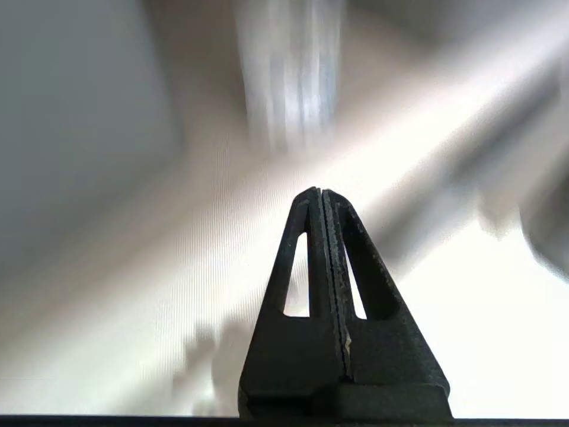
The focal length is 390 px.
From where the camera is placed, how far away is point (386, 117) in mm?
336

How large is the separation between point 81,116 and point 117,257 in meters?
0.099

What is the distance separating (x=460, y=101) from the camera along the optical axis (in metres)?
0.346

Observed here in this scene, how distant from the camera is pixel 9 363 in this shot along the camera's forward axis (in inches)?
8.84

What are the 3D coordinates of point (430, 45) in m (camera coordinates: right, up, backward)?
(0.143, 0.165, -0.373)

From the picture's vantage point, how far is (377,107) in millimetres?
342

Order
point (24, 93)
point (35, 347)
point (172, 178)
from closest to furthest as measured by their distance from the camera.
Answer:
point (24, 93), point (35, 347), point (172, 178)

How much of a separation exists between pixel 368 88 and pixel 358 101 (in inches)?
0.81

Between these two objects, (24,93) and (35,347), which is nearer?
(24,93)

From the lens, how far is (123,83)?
0.713 feet

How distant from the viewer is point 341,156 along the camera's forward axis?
0.312 meters

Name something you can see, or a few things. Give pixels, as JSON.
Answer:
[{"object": "bottle", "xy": [290, 72]}]

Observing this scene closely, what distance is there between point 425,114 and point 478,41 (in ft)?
0.411

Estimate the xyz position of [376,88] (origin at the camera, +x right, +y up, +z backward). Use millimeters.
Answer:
(85, 116, -354)

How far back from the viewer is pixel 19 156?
0.197 meters

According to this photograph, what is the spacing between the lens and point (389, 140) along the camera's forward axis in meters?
0.321

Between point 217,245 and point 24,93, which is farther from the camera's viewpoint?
point 217,245

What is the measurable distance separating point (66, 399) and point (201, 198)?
0.496ft
